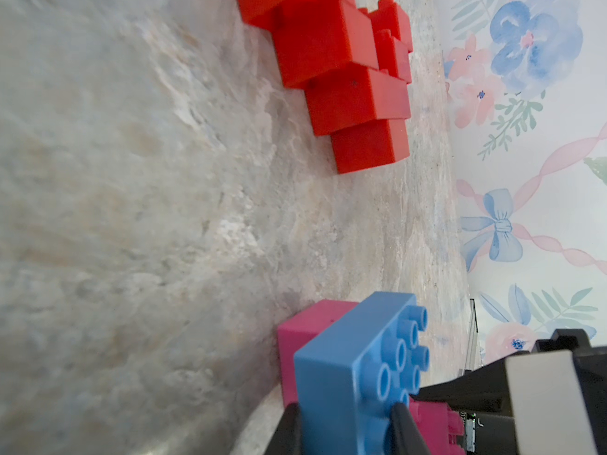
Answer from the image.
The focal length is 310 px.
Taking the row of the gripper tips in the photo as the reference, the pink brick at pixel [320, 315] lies above it.
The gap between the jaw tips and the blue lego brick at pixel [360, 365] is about 2.4 cm.
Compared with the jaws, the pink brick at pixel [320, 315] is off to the left.
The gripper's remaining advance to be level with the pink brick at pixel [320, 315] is 3.2 cm.
